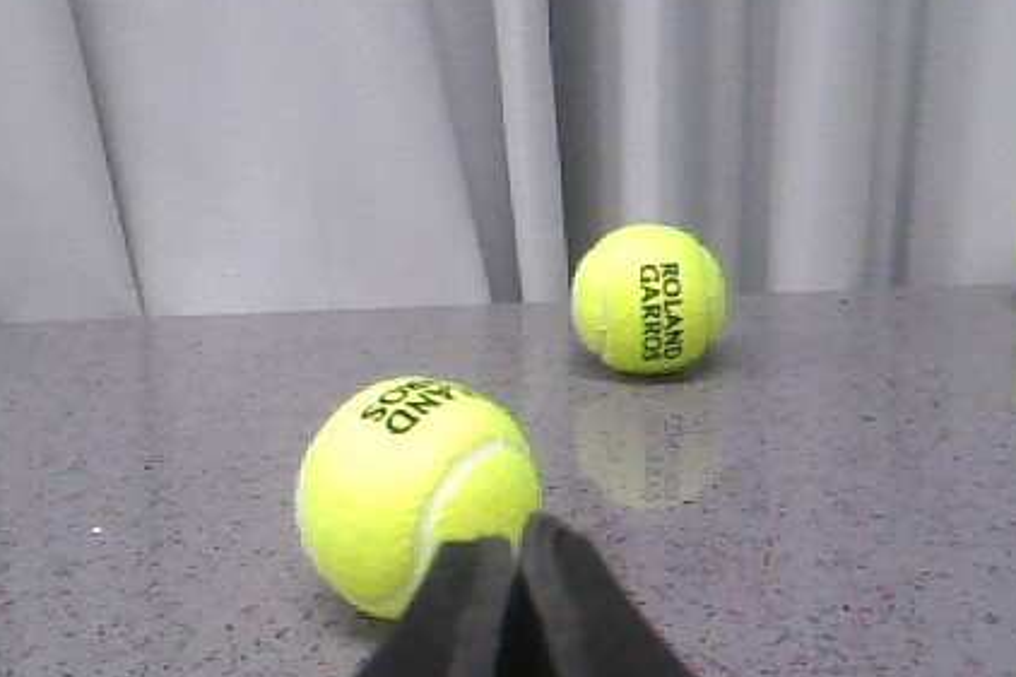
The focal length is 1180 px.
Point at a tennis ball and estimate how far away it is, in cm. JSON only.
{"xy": [417, 466], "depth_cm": 30.6}
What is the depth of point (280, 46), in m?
0.630
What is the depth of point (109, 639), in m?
0.338
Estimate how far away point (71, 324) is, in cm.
67.9
